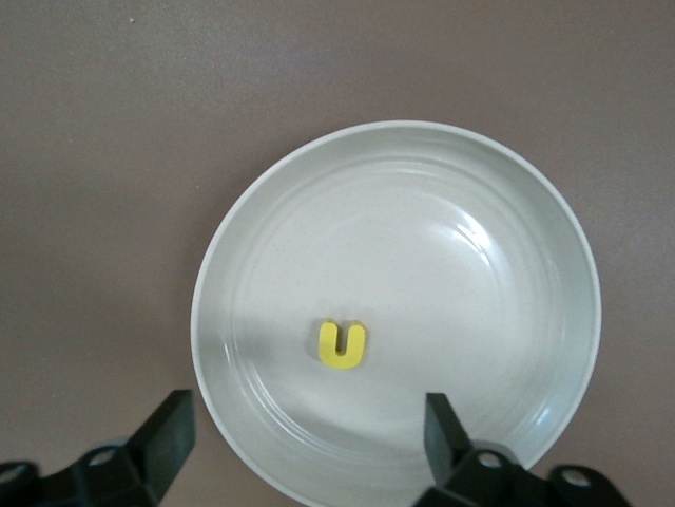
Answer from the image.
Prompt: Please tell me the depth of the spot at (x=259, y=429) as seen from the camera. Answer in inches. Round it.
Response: Somewhere near 8 inches.

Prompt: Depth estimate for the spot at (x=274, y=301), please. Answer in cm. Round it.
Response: 21 centimeters from the camera.

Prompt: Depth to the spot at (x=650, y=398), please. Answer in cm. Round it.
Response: It's 23 centimeters away.

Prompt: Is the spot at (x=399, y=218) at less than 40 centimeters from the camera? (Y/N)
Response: Y.

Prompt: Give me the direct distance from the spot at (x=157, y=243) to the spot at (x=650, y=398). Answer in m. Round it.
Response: That's roughly 0.29 meters.

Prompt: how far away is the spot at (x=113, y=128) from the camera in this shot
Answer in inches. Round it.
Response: That's 8 inches.

